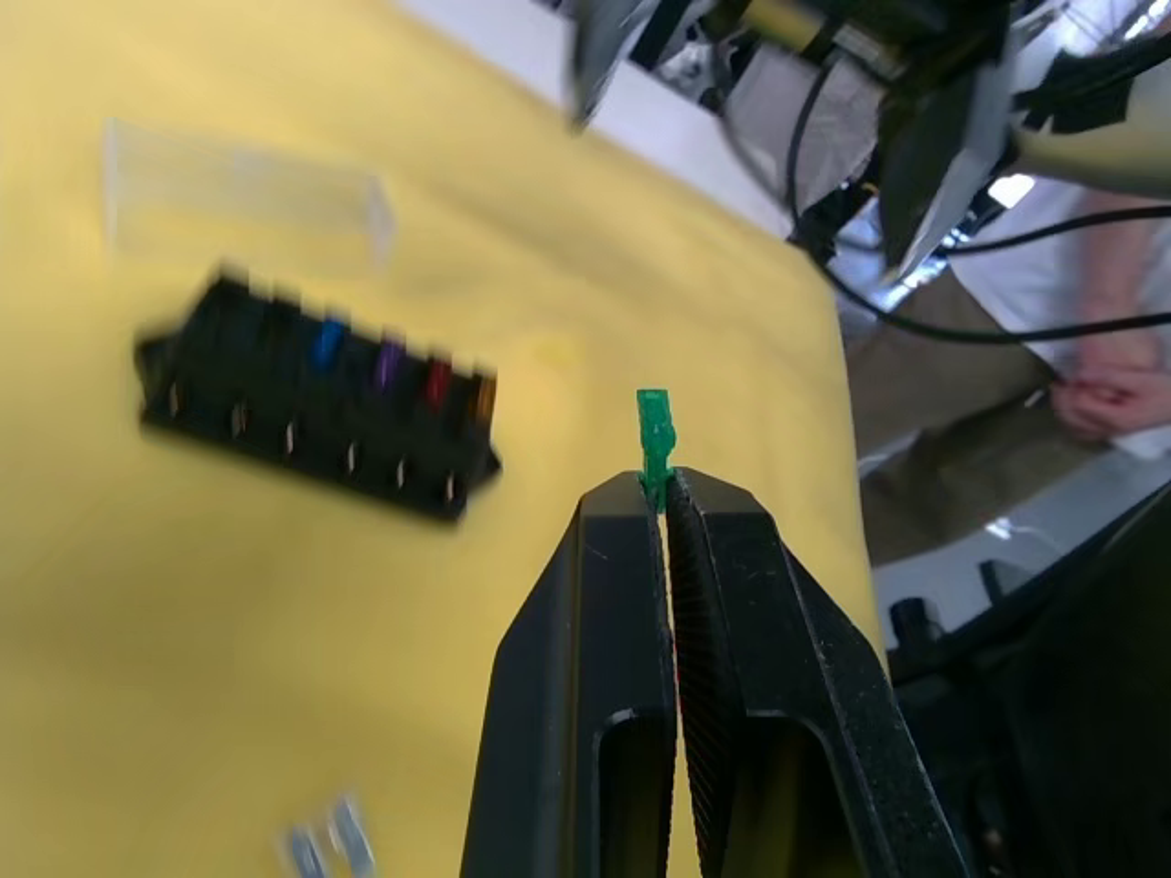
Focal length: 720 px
In this picture, how far from the camera is the black fuse box at (x=262, y=379), in centimeters? Answer in a sentence. That's 19.9 cm.
The blue fuse at (x=326, y=342) or the green fuse at (x=655, y=428), farther from camera? Answer in a sentence. That would be the blue fuse.
Ignore everything else; how wide is the black fuse box at (x=262, y=379), in centimeters? Answer in a sentence. That'd be about 4.5 cm.
length the black fuse box at (x=262, y=379) please
(in centimeters) Answer in a sentence. I make the black fuse box at (x=262, y=379) about 10.4 cm.
